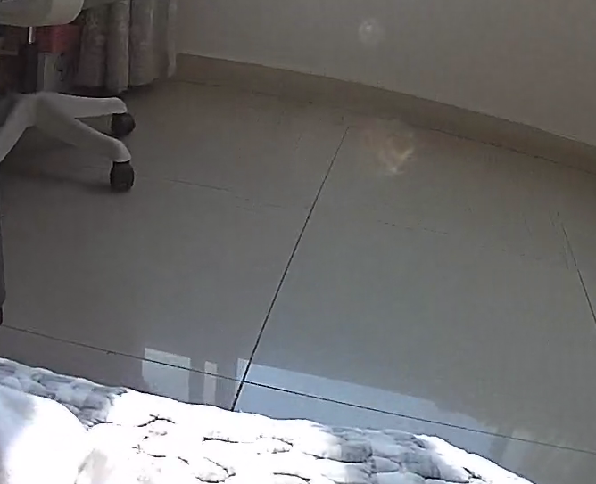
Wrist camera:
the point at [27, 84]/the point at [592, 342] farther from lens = The point at [27, 84]
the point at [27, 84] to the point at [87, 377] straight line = 0.86 metres
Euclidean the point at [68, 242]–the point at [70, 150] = 0.43 metres
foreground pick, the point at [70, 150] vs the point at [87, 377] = The point at [87, 377]
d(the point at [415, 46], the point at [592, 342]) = 1.16 metres
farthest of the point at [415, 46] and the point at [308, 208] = The point at [415, 46]
